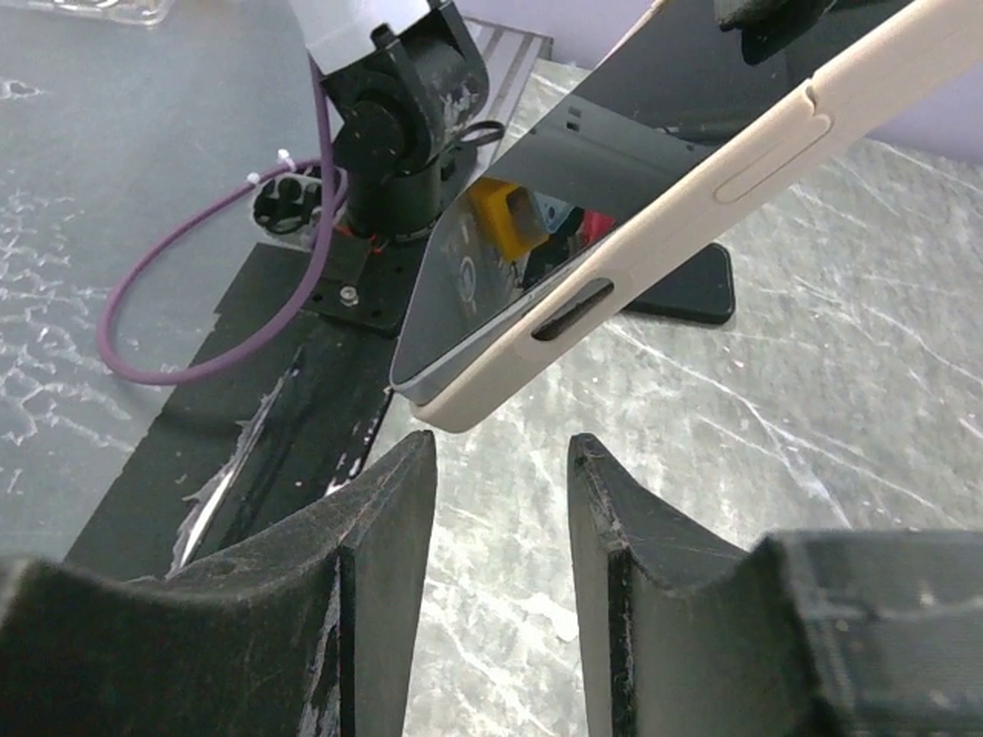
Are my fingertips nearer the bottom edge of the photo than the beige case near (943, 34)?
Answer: yes
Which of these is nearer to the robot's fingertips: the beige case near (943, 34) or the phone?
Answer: the phone
